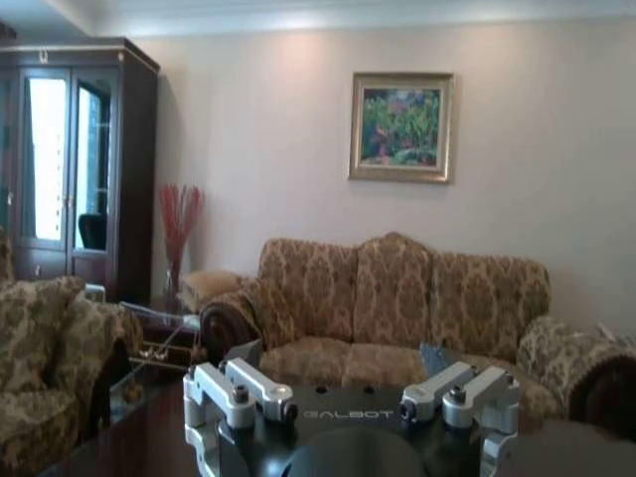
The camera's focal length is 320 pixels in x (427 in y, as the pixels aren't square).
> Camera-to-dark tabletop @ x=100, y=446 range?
approx. 2.8 feet
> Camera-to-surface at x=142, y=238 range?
approx. 9.6 feet
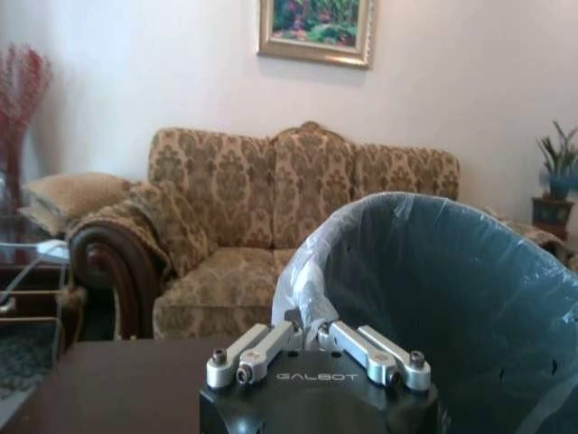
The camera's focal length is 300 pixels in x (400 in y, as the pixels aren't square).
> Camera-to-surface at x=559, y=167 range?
approx. 7.4 feet
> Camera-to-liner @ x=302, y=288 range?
approx. 0.8 feet
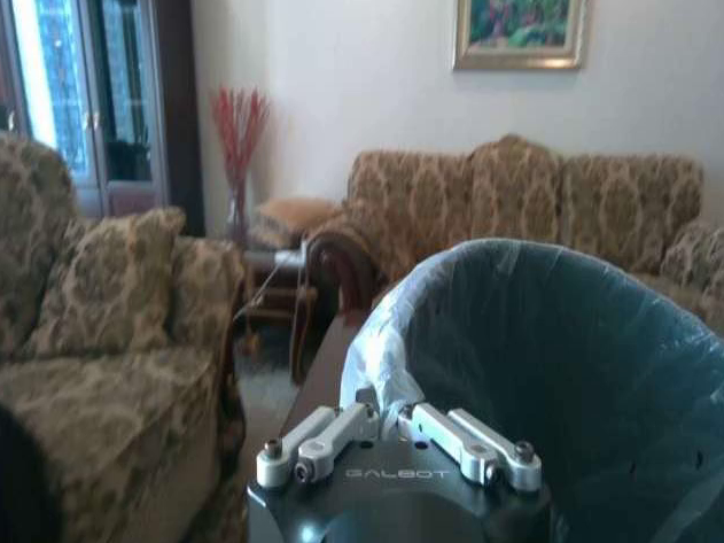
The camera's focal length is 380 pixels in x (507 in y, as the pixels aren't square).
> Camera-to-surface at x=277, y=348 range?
approx. 7.8 feet
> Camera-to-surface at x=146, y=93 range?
approx. 7.8 feet
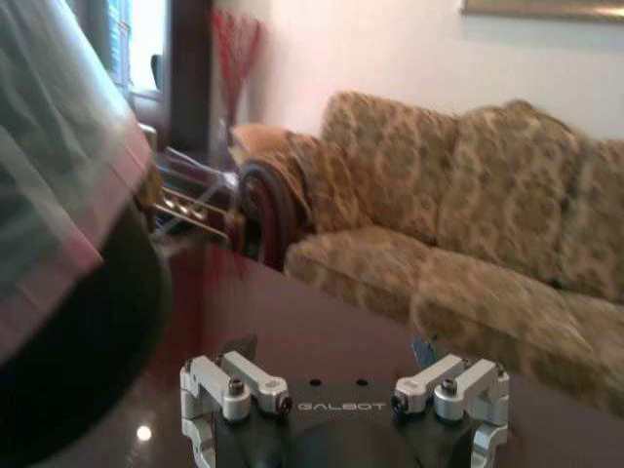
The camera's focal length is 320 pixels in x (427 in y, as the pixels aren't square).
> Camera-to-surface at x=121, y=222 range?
approx. 0.9 feet
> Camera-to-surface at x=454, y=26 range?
approx. 6.0 feet
